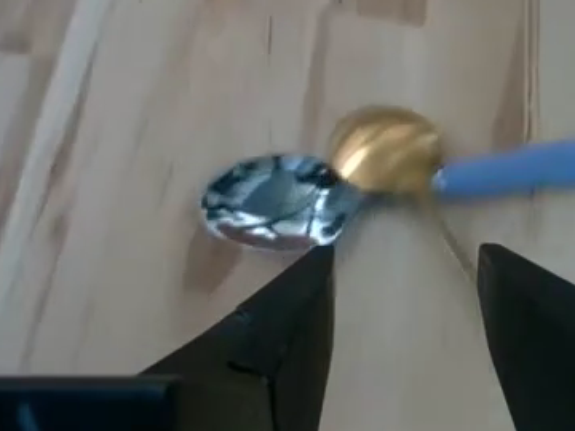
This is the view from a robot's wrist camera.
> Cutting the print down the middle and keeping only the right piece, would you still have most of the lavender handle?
yes
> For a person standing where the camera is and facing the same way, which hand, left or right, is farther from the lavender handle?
left
